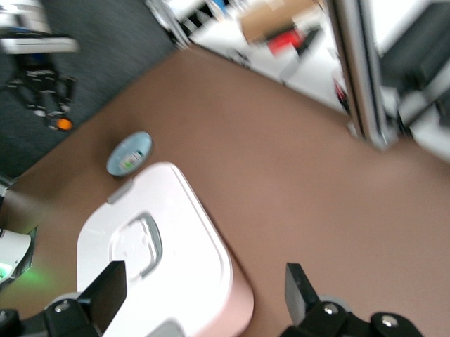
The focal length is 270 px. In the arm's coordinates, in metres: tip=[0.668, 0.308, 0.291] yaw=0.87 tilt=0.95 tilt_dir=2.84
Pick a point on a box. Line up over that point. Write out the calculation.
Box: pixel (162, 260)
Going straight down, the gripper lands: below the picture
Offset right in the picture ≈ -0.169 m
Offset up in the picture ≈ 0.096 m
Picture right, in the arm's axes = (cos(yaw), sin(yaw)) = (cos(0.87), sin(0.87)) = (0.645, 0.764)
Picture up, in the arm's axes = (-sin(yaw), cos(yaw)) = (-0.764, 0.645)
Move = offset right * picture right + offset up * picture up = -0.169 * (0.645, 0.764) + 0.096 * (-0.764, 0.645) = (-0.182, -0.067) m
Target = tip + move = (0.668, 0.308) + (-0.182, -0.067) = (0.486, 0.241) m
Length of the move = sqrt((-0.182)^2 + (-0.067)^2) = 0.194 m
Lined up before moving (within 0.02 m)? 0.194 >= 0.02, so no
